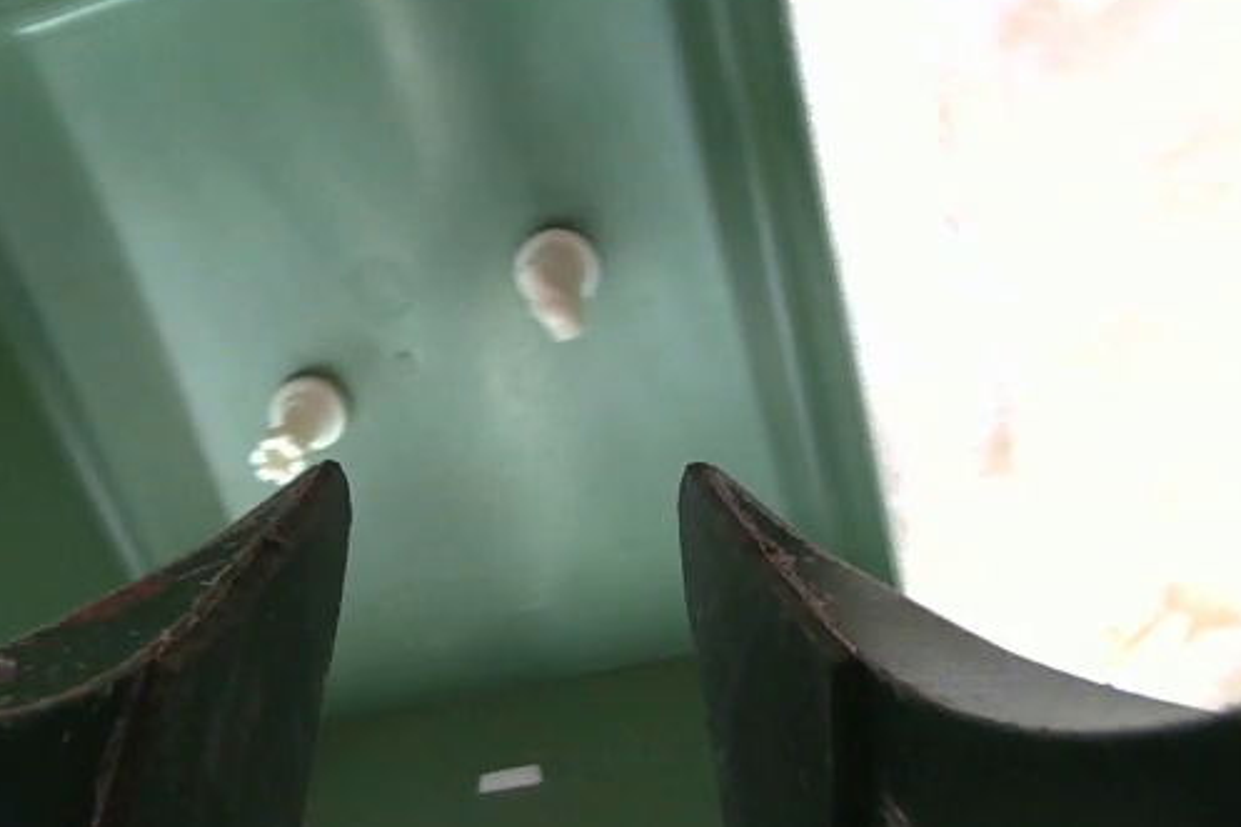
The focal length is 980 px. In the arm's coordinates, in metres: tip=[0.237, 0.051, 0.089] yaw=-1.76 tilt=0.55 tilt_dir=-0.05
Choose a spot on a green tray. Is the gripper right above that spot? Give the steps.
Green tray: at (166, 166)
Going straight down, the gripper lands at: (547, 329)
Gap right in the image ~ -0.084 m
Gap up in the image ~ 0.035 m
Image right, in the arm's axes = (cos(yaw), sin(yaw)) = (cos(-1.76), sin(-1.76)) = (-0.188, -0.982)
Image up, in the arm's axes = (-sin(yaw), cos(yaw)) = (0.982, -0.188)
Move = gap right * image right + gap up * image up = -0.084 * (-0.188, -0.982) + 0.035 * (0.982, -0.188) = (0.050, 0.076) m
New position = tip + move = (0.237, 0.051) + (0.050, 0.076) = (0.287, 0.127) m
Length of the move = sqrt(0.050**2 + 0.076**2) = 0.091 m
Lined up (within 0.02 m)? 0.091 >= 0.02, so no
